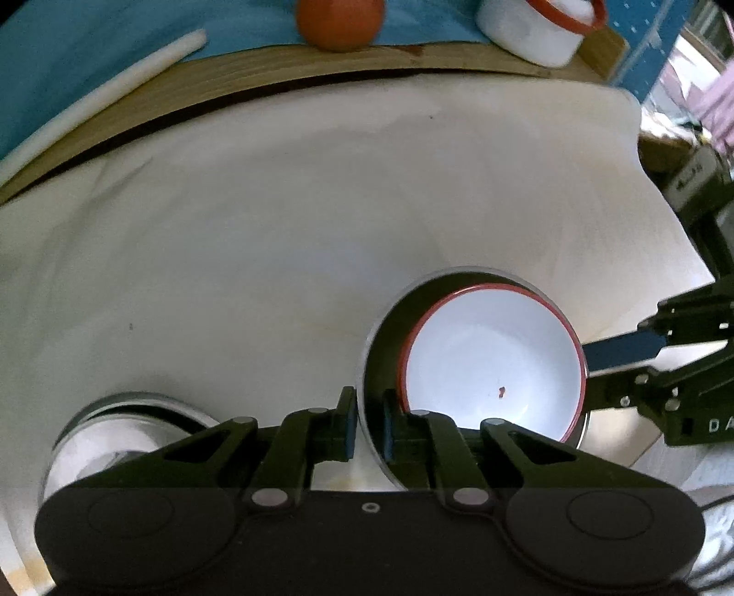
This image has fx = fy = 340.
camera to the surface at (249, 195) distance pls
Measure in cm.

Roughly 24.9 centimetres.

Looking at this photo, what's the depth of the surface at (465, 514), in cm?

Close to 5.3 centimetres.

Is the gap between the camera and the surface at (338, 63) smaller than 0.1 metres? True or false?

false

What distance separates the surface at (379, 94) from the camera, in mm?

About 292 millimetres from the camera.

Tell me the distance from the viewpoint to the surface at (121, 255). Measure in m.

It's roughly 0.222 metres from the lens.

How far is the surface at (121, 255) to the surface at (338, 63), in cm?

I get 24.3 centimetres.

